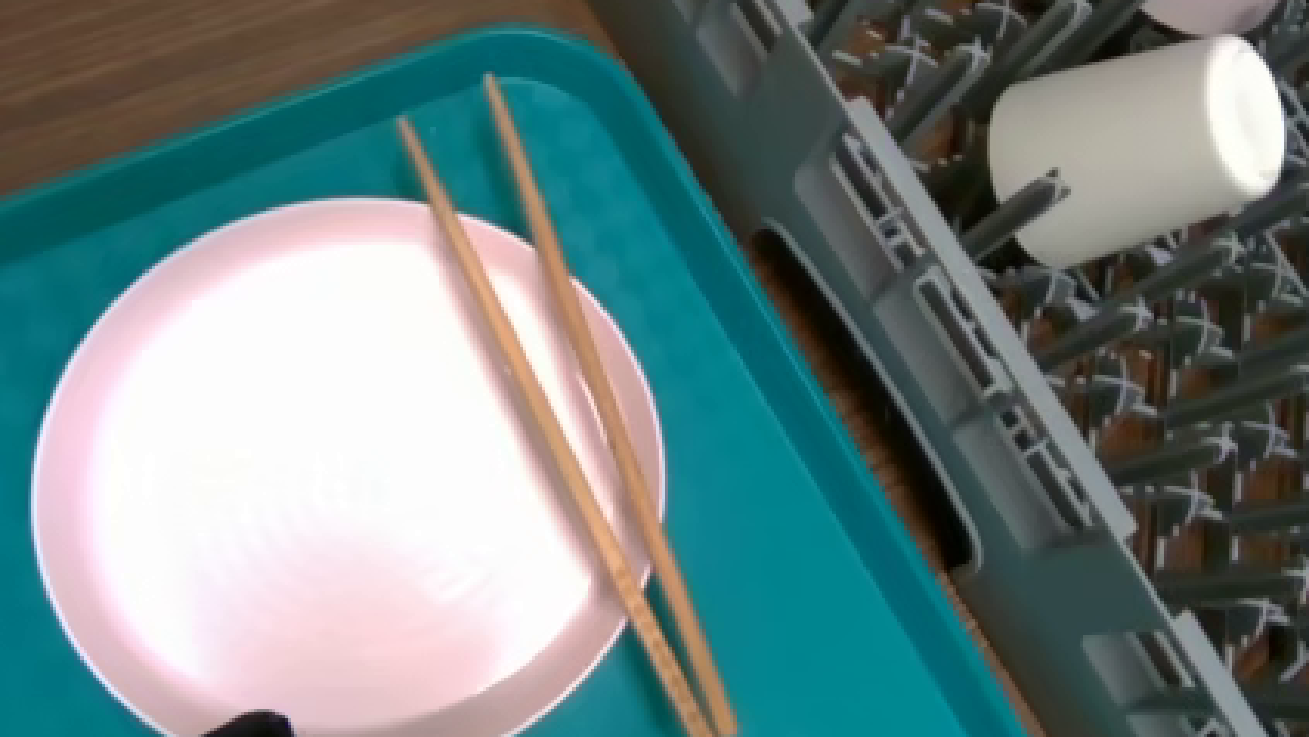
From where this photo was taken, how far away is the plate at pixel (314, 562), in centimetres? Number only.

32.0

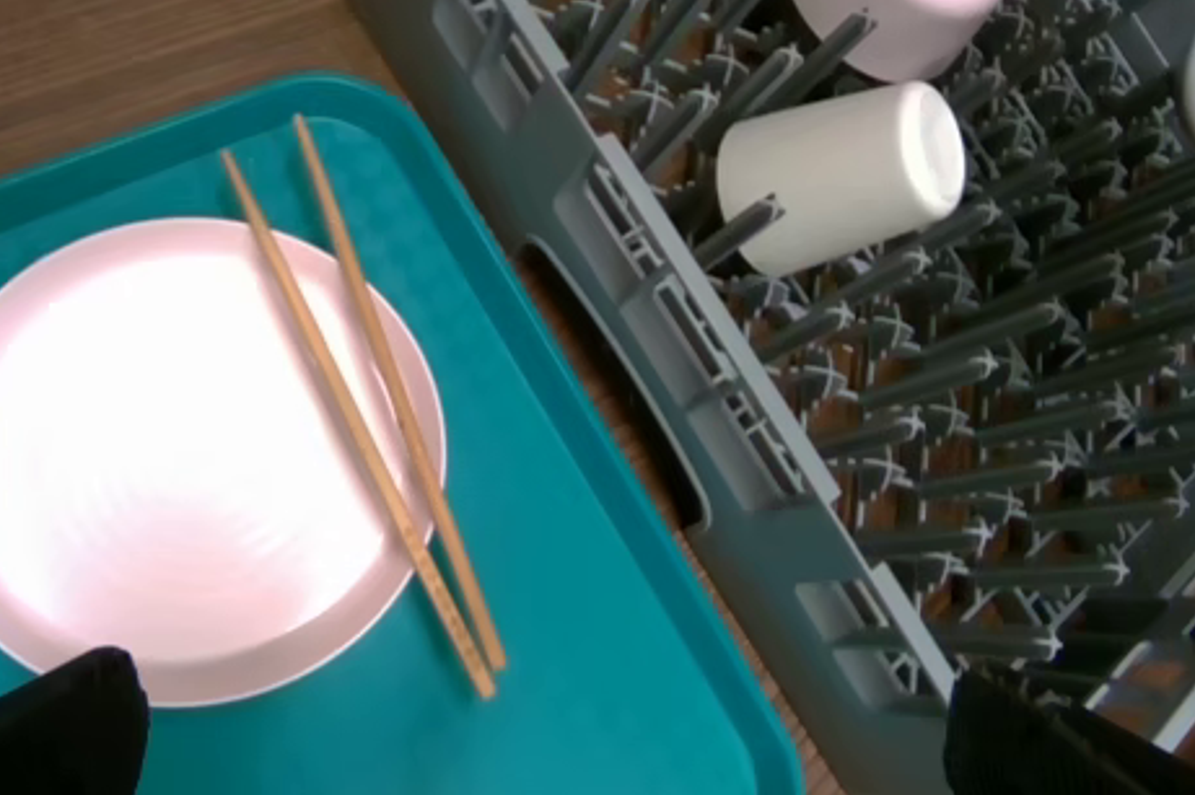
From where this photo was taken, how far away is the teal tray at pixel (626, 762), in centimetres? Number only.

36.3

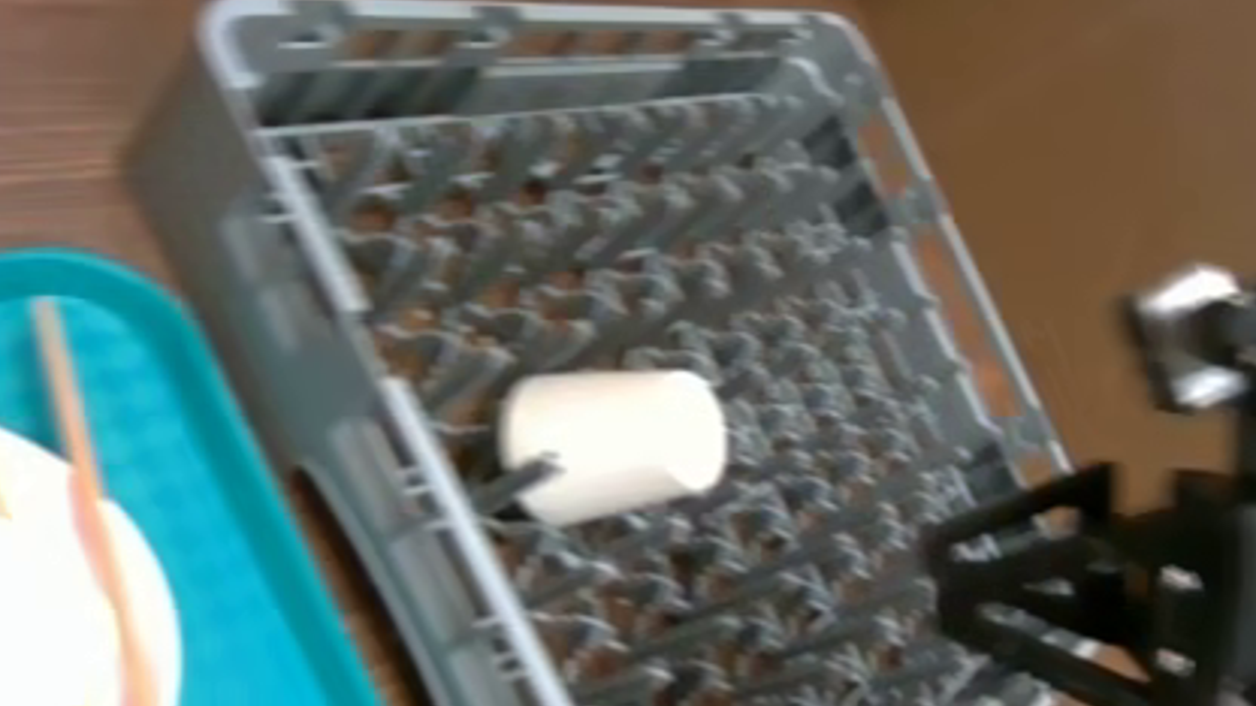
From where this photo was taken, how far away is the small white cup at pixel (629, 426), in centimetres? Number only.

44.4

